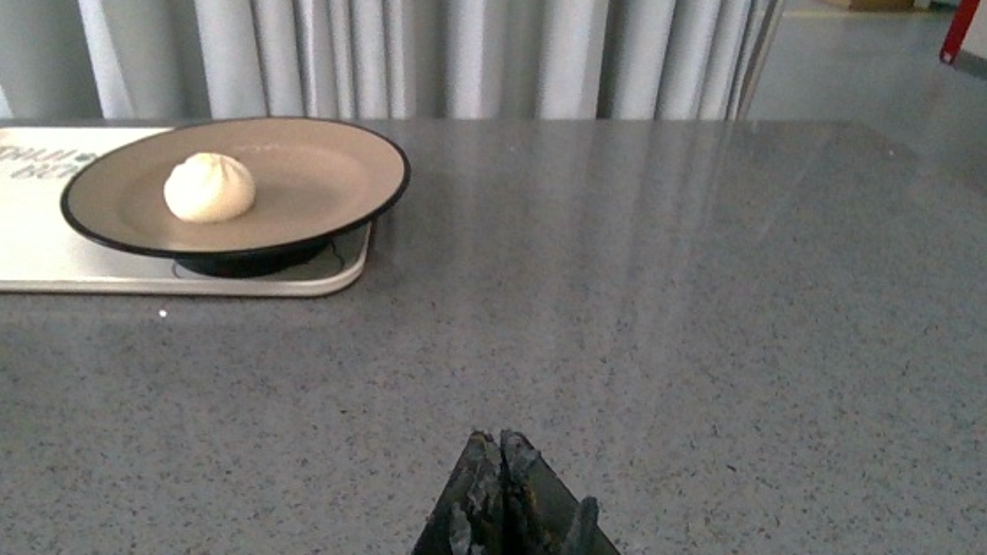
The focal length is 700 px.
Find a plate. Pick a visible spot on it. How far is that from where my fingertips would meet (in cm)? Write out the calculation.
Where the fingertips would meet: at (478, 449), depth ≈ 10.0 cm
Plate: at (321, 178), depth ≈ 51.9 cm
Forward = object depth - fingertip depth = 51.9 - 10.0 = 41.9 cm
Right of the fingertips ≈ -8.3 cm
Down from the fingertips ≈ -10.6 cm
Straight-line distance = √(forward² + right² + down²) = √(41.9² + (-8.3)² + (-10.6)²) = 44.0 cm
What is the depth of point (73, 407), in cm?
34.5
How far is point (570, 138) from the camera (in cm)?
69.3
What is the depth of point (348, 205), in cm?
46.1
